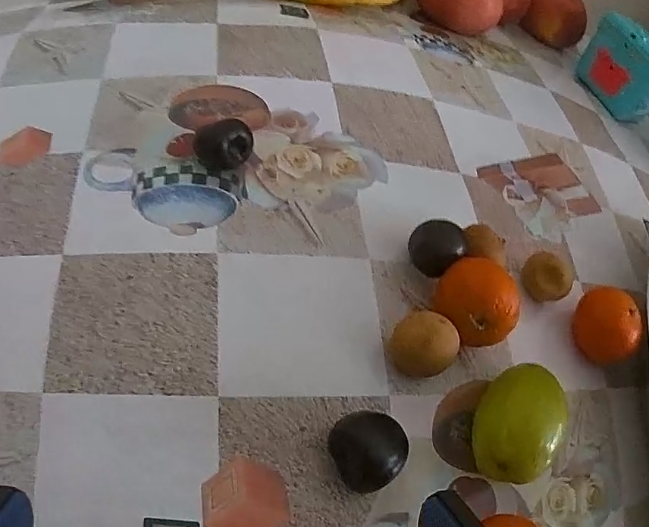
- What's the distance from my viewpoint to point (325, 519)?
- 147 millimeters
- how far away is the plum near (368, 450) from the camera in this shot
- 145 millimeters
- How far into the scene is the green fruit near (519, 422), counting from the camera?
- 153 millimeters
